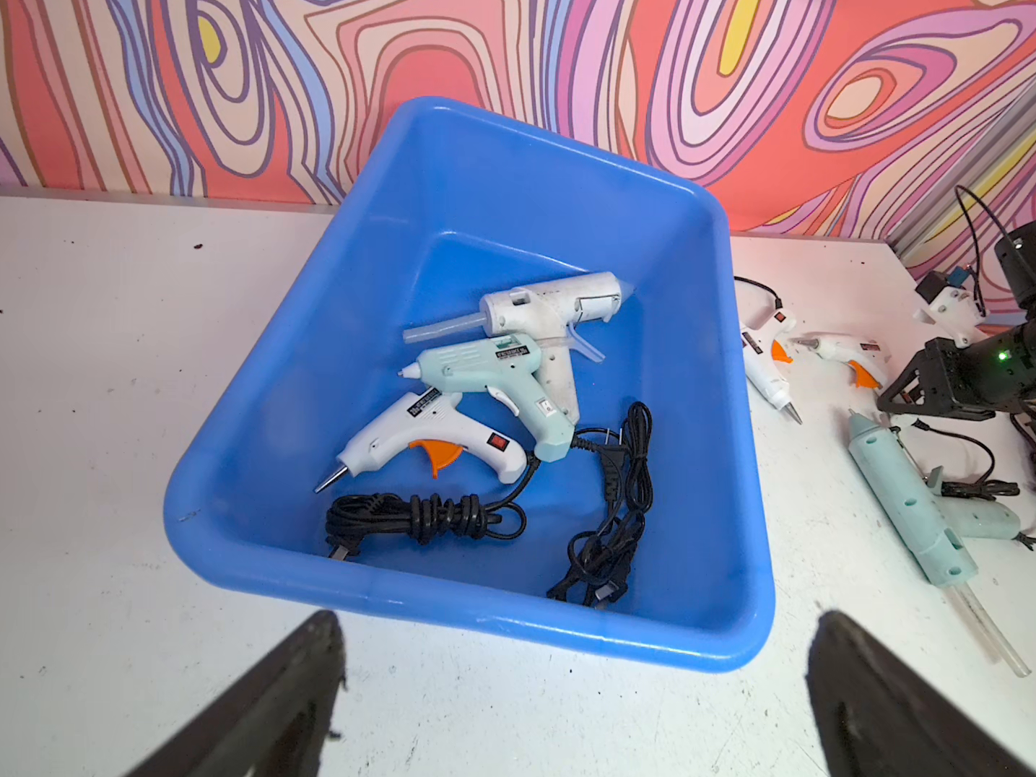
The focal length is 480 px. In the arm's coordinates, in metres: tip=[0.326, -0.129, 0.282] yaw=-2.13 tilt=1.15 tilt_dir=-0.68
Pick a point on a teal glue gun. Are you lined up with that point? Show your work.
Teal glue gun: at (492, 367)
Where the gripper would land, going straight down: (459, 728)
Offset right in the picture ≈ -0.011 m (as if seen from straight overhead; perspective puts the point's pixel right of the landing spot)
Offset up in the picture ≈ 0.219 m
Picture right, in the arm's axes = (cos(yaw), sin(yaw)) = (cos(-2.13), sin(-2.13)) = (-0.531, -0.848)
Picture up, in the arm's axes = (-sin(yaw), cos(yaw)) = (0.848, -0.531)
Move = offset right × picture right + offset up × picture up = -0.011 × (-0.531, -0.848) + 0.219 × (0.848, -0.531) = (0.192, -0.107) m
New position = tip + move = (0.326, -0.129) + (0.192, -0.107) = (0.518, -0.236) m
Distance to move = √(0.192² + (-0.107)²) = 0.220 m
Lined up (within 0.02 m)? 0.220 ≥ 0.02, so no
